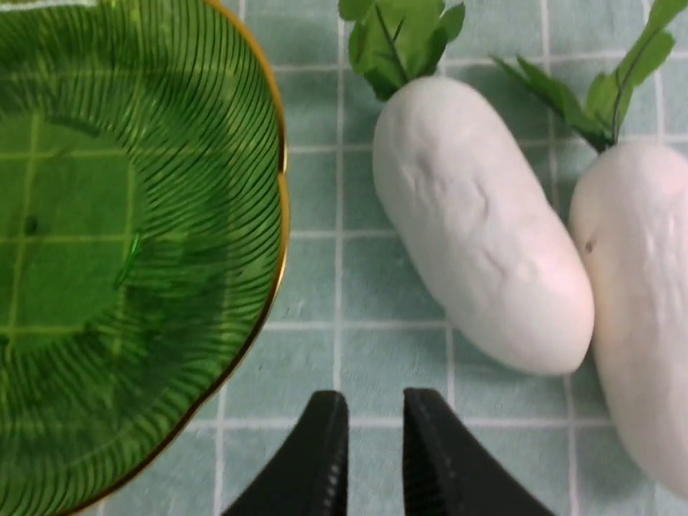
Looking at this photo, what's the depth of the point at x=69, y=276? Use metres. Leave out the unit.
0.293
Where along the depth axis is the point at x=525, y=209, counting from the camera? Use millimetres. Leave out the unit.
237
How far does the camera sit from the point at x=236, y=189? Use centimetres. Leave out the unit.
28.7
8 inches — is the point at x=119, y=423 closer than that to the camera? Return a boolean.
False
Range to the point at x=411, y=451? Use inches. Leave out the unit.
4.0
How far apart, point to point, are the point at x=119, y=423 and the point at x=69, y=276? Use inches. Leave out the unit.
2.9
